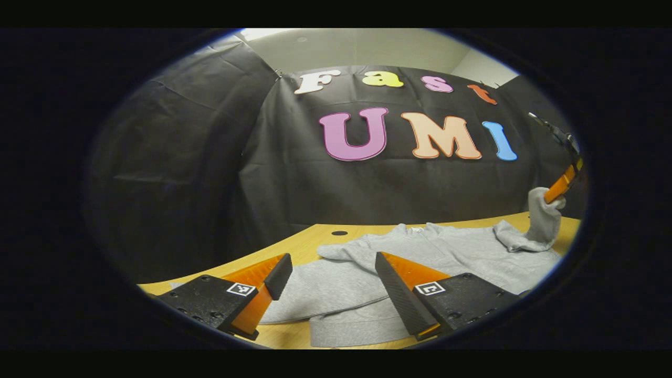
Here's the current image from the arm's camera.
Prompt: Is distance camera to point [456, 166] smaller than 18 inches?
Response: nope

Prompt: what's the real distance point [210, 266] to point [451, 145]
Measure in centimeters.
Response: ~130.8 centimeters

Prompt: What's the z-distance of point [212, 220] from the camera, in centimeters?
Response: ~57.1 centimeters

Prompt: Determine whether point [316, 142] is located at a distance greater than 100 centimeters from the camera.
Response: nope

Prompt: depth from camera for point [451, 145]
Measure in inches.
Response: ~26.0 inches

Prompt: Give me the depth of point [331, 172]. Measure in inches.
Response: ~31.1 inches

